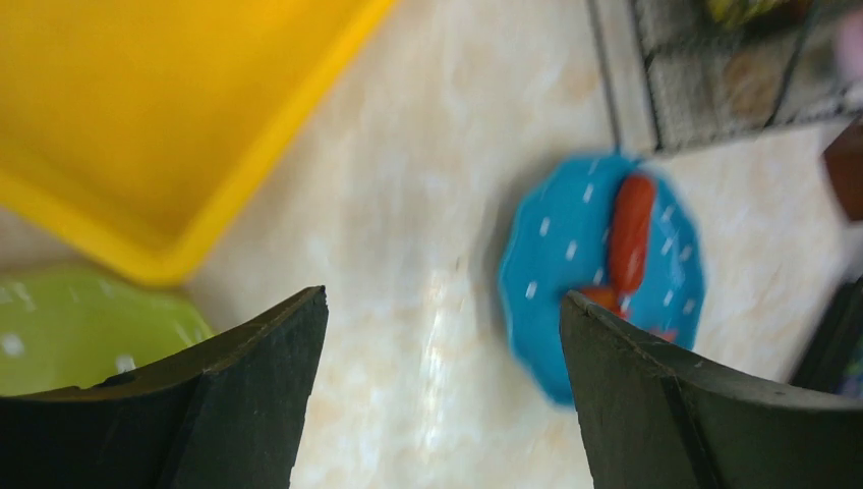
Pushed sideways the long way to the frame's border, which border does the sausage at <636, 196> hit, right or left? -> left
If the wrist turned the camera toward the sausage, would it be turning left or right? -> right
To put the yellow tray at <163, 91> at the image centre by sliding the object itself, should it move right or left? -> right
